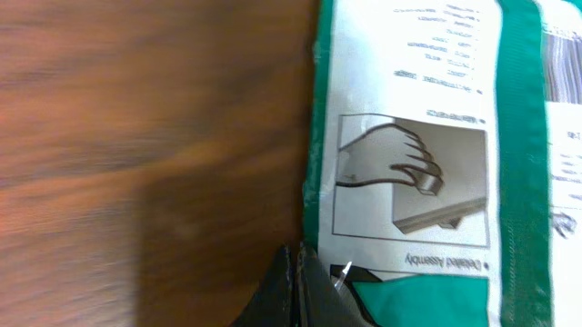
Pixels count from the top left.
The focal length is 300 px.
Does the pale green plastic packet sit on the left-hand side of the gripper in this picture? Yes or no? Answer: no
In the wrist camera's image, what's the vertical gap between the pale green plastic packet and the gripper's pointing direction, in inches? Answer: up 0.7 inches
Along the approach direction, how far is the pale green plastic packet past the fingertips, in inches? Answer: 0.9 inches
